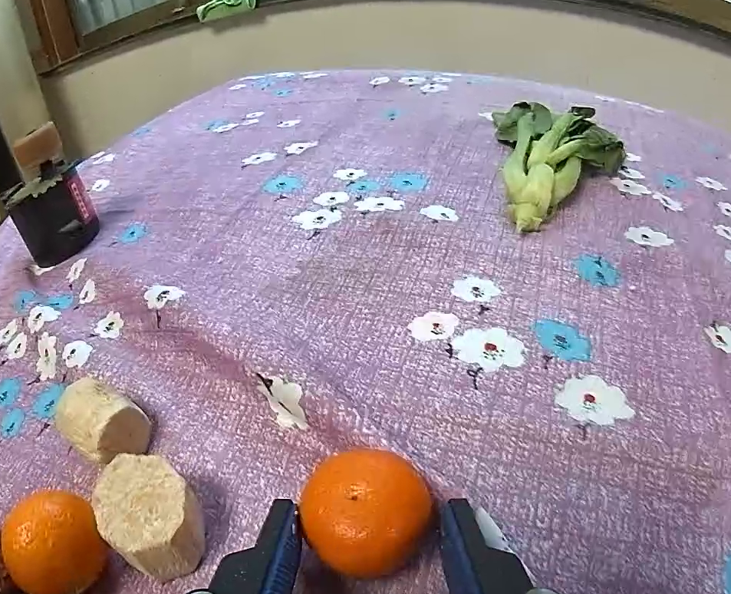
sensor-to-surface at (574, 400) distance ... 6 inches
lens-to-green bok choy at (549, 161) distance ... 10 inches
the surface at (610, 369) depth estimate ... 6 inches
